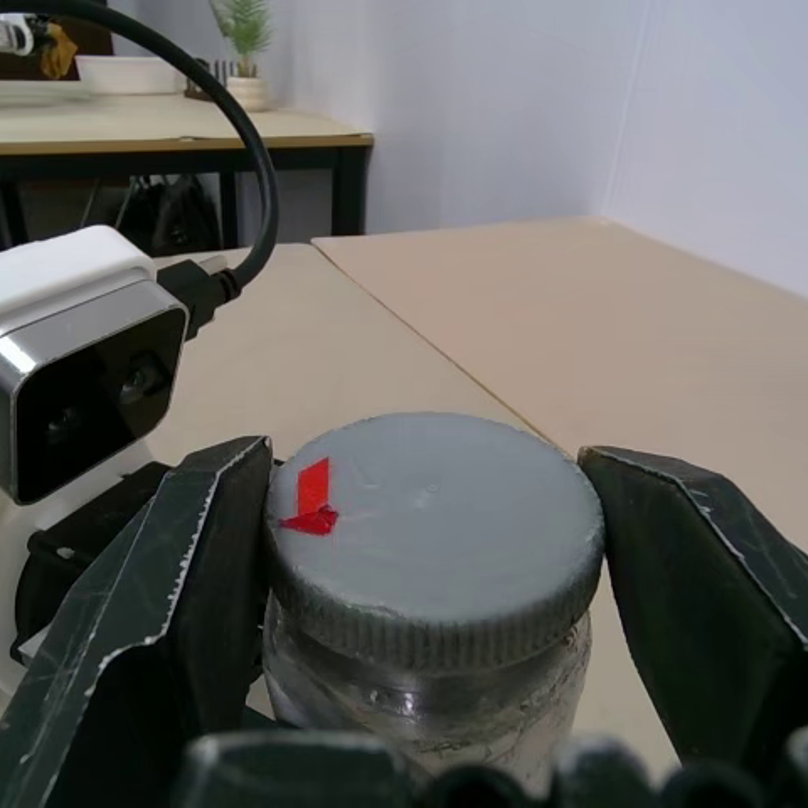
Operator: how far is the jar at x=428, y=627 from the lid at x=458, y=559 in real life
Answer in mm.
Robot: Around 10mm.
Operator: Depth estimate for the jar, please. Answer in mm.
Robot: Around 74mm.
Operator: How wide is the lid at x=458, y=559, so I know how far to open the claw (mm)?
Robot: Around 42mm.
